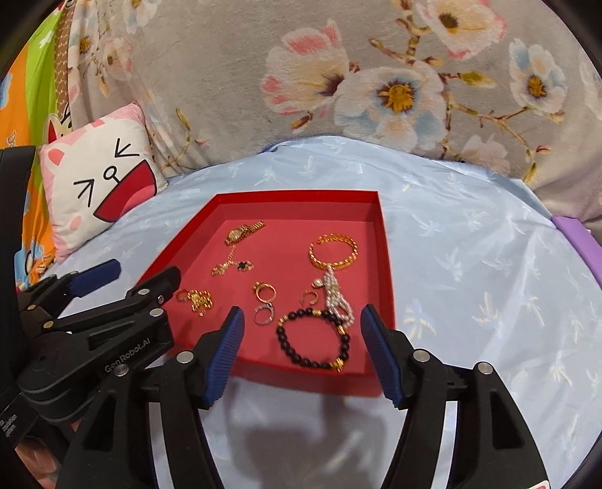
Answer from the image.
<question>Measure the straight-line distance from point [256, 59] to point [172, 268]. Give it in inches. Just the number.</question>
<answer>16.4</answer>
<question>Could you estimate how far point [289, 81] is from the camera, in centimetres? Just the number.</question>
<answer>35.1</answer>
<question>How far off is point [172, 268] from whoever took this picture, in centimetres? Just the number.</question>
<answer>14.4</answer>
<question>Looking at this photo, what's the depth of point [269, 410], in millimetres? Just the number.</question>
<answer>146</answer>
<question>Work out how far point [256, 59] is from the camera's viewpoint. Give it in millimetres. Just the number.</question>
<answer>321</answer>
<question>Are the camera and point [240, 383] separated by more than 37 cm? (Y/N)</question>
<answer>N</answer>
